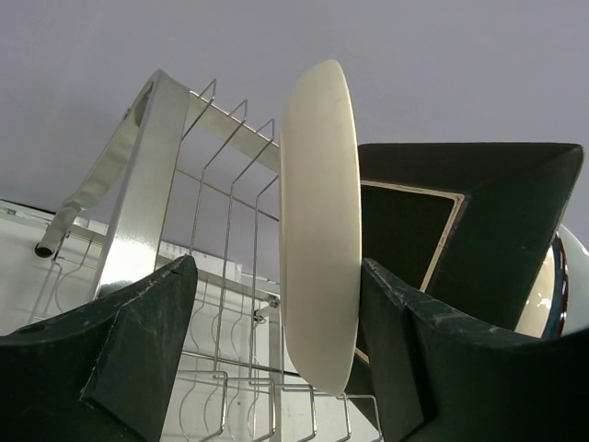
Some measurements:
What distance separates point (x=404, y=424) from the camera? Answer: 3.4 inches
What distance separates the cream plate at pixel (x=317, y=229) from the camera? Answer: 5.3 inches
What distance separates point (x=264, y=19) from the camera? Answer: 13.3 inches
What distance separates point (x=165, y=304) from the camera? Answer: 4.5 inches
